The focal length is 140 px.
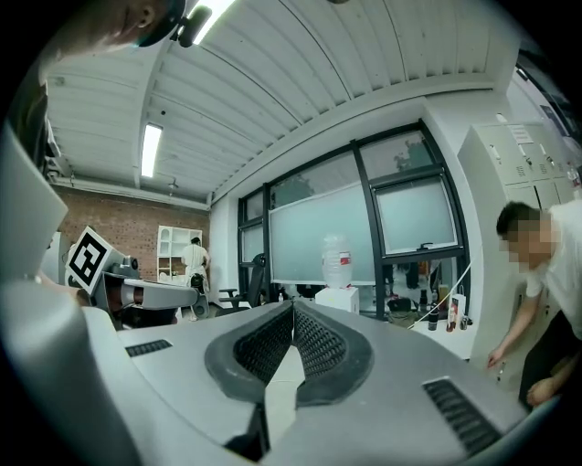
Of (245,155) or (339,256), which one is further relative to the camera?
(245,155)

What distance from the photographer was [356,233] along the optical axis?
151.8 centimetres

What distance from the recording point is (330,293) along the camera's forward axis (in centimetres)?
102.4

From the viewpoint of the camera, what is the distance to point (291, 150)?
1841 millimetres

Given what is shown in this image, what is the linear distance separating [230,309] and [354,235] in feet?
5.87

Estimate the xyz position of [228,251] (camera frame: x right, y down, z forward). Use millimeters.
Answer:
(-1272, 383, 2682)

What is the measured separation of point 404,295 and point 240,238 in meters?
2.97

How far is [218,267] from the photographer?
280.3 centimetres

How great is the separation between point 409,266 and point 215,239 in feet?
11.81

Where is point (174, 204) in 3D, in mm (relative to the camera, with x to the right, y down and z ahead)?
(-2741, -672, 2658)

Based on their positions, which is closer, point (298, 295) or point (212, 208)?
point (298, 295)

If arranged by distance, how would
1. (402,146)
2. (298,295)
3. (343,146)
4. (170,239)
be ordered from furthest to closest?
(170,239) → (298,295) → (343,146) → (402,146)

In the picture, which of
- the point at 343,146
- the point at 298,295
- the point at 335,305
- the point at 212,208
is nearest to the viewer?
the point at 335,305

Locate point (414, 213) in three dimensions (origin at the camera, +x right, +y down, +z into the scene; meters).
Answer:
(1.292, -0.208, 1.144)

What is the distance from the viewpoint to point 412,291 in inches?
46.20

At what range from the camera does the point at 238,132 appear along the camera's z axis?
1.65 meters

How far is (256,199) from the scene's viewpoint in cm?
284.5

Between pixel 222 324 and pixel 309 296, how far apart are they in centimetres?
208.3

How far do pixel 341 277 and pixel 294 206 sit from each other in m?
1.40

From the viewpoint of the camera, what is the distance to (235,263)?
8.978ft

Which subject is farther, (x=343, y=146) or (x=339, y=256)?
(x=343, y=146)

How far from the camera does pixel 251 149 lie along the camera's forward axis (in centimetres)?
202.7

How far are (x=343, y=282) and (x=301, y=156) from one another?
5.906 ft
